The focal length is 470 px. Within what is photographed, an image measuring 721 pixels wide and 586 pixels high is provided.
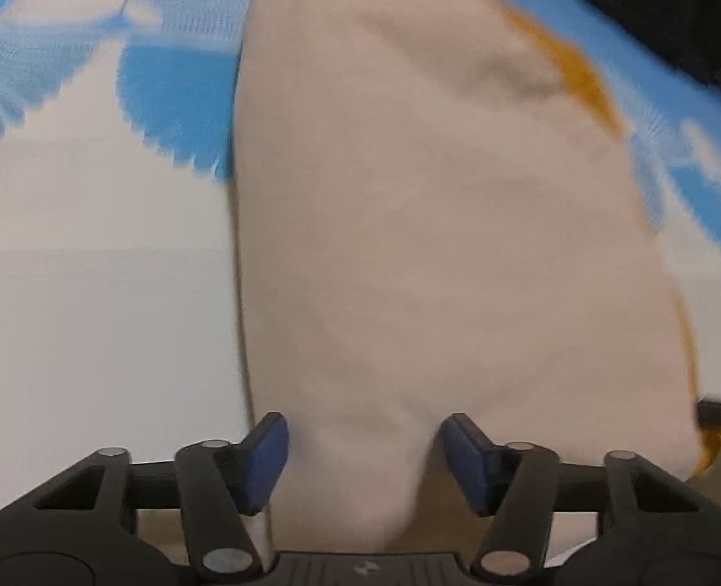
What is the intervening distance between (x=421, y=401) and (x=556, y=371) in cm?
6.9

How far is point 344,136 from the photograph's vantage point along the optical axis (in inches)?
7.82

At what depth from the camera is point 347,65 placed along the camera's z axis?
0.220m

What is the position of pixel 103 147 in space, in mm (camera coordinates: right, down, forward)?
(-165, -94, 262)

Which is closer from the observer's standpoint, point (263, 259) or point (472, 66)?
point (263, 259)

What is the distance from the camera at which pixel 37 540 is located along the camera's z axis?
5.3cm

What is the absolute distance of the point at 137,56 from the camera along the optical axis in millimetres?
309

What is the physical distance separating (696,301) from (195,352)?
0.470m

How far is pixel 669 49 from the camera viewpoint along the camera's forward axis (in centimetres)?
77.1

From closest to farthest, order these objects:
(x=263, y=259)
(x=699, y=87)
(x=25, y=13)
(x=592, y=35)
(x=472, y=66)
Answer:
(x=263, y=259) < (x=472, y=66) < (x=25, y=13) < (x=592, y=35) < (x=699, y=87)

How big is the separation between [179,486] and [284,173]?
0.147m

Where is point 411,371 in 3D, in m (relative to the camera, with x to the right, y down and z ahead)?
(0.018, 0.028, 0.169)

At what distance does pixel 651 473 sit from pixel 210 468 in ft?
0.306

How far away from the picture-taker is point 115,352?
0.212 metres

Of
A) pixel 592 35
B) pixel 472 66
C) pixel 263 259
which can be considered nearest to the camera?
pixel 263 259

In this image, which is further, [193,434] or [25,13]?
[25,13]

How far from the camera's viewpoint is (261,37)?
0.242 m

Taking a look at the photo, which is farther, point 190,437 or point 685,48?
point 685,48

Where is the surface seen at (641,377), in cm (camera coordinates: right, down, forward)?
(14.5, 4.3, 21.1)

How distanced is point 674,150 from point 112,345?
0.726 m

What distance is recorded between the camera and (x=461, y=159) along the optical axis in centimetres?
21.4

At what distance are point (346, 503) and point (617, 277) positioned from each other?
180 mm

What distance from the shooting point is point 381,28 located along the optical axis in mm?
236
